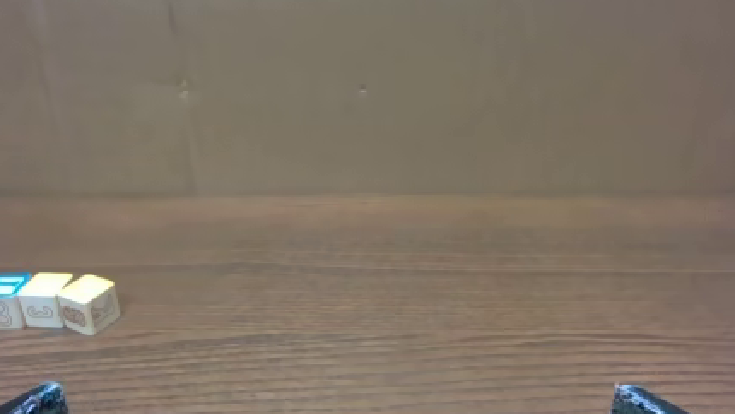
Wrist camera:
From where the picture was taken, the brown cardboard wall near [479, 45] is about 57 centimeters away.
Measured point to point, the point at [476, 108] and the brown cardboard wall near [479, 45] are 7 centimeters apart.
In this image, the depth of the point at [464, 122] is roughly 60 centimeters.
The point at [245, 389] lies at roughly 36 centimeters from the camera.
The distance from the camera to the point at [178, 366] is 37 centimeters.
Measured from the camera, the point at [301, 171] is 63 centimeters away.
